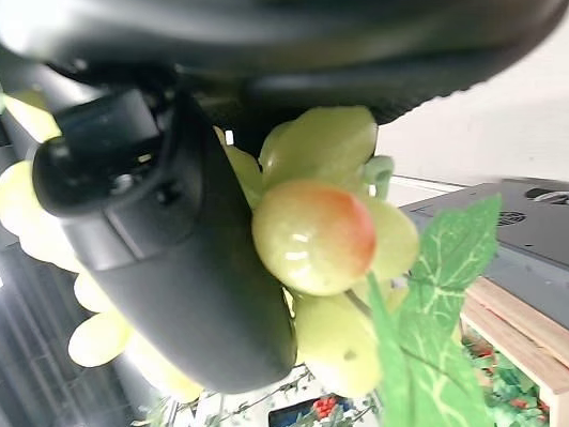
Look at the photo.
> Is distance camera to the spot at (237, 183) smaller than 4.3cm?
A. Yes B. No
B.
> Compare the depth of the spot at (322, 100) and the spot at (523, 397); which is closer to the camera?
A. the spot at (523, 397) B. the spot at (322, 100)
B.
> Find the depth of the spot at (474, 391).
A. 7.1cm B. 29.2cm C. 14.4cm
A.
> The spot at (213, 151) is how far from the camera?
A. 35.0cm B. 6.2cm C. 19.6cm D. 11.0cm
B.
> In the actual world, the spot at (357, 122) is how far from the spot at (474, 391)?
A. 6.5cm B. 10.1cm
A.
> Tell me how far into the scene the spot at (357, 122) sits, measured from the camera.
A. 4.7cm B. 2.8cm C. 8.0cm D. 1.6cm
C.
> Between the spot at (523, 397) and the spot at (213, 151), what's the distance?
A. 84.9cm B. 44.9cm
A.
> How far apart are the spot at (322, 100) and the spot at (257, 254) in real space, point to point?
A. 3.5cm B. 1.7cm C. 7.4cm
A.
